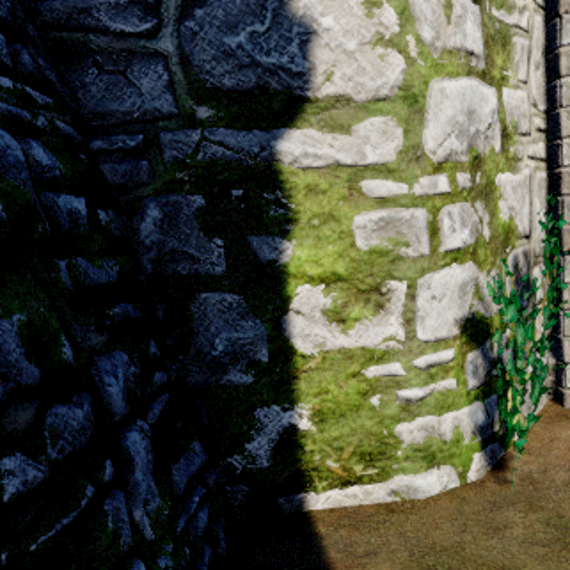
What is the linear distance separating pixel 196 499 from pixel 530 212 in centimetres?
357

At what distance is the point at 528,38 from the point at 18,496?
487 cm

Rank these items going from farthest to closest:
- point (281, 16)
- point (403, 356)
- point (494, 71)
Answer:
point (494, 71) → point (403, 356) → point (281, 16)

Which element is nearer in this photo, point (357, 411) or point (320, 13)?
point (320, 13)

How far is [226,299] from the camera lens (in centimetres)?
388

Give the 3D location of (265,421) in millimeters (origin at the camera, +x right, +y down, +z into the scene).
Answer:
(-135, 972, 3992)

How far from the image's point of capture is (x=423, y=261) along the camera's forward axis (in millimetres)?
3917

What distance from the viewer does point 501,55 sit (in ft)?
14.3

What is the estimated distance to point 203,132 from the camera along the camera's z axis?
374 cm

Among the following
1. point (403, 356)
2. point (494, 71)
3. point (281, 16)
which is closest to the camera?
point (281, 16)

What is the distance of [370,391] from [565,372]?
88.2 inches

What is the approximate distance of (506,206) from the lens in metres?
4.50

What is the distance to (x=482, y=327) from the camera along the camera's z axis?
424cm

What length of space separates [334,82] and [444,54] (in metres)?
0.80

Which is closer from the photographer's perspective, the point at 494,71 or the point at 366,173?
the point at 366,173

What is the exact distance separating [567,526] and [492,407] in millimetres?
1046

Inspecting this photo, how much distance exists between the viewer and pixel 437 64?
12.6 feet

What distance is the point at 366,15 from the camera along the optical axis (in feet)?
12.1

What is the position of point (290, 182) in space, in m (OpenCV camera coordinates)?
(0.04, -0.68, 3.79)

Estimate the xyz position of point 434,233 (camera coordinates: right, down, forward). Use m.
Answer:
(1.04, -0.35, 3.93)

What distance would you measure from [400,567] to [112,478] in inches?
73.6

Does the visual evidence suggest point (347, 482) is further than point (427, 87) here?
Yes

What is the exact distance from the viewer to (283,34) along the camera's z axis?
368 centimetres
